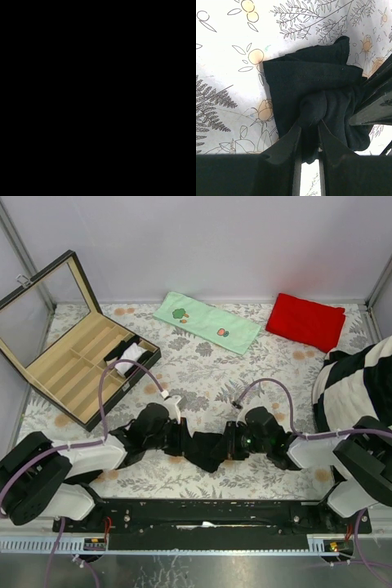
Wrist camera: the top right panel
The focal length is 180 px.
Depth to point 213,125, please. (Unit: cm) 13.2
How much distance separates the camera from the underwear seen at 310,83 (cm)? 14.5
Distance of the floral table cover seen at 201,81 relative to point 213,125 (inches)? 1.3
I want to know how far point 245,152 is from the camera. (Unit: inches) 5.7
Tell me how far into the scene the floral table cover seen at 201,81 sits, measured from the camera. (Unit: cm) 12.5
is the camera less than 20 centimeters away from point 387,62 yes
